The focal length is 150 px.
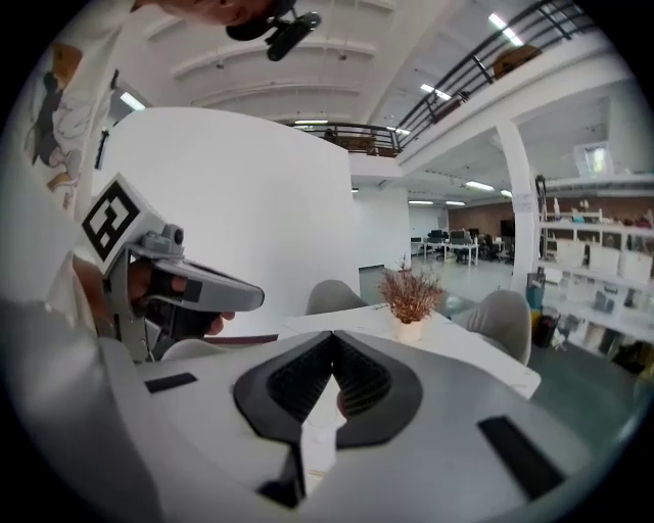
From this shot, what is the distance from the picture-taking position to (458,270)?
3839 mm

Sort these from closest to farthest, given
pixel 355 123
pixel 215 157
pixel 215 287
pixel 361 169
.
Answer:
pixel 215 287, pixel 215 157, pixel 361 169, pixel 355 123

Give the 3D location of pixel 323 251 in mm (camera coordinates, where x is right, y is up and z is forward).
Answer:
(-63, 63, 1464)

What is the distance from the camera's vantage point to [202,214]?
1067 mm

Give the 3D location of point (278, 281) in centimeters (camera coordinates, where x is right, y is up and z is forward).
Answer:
(-46.1, -20.7, 133.3)

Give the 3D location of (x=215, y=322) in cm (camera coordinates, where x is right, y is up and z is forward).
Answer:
(-13.3, -7.4, 14.7)

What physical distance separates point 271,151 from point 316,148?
1.495ft

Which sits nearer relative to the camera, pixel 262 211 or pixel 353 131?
pixel 262 211

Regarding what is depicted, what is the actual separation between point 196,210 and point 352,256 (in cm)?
151.3

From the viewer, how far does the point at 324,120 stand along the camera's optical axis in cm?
491.4

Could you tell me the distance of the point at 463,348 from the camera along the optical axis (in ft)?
1.175

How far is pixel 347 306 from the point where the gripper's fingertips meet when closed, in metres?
0.950

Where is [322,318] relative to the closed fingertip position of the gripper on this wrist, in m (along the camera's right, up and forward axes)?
(-0.028, -0.225, 0.581)

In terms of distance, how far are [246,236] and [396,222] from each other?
4.462m

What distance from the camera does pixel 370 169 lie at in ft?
10.099

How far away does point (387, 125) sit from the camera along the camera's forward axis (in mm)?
4565

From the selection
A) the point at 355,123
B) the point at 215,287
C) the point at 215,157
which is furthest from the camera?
the point at 355,123

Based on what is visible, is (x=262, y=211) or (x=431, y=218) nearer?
(x=262, y=211)

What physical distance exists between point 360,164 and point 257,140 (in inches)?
98.01

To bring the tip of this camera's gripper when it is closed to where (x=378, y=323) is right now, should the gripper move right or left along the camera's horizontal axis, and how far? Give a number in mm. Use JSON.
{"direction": "right", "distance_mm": 208}

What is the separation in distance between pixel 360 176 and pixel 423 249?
12.447 feet

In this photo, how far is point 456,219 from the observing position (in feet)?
15.115

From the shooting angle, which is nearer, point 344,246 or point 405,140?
point 344,246

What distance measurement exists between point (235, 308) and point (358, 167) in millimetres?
3641

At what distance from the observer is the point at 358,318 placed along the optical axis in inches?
25.96

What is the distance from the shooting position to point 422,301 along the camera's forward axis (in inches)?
15.63

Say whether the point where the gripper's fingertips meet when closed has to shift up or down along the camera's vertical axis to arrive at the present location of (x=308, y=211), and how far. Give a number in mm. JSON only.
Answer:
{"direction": "up", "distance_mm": 485}
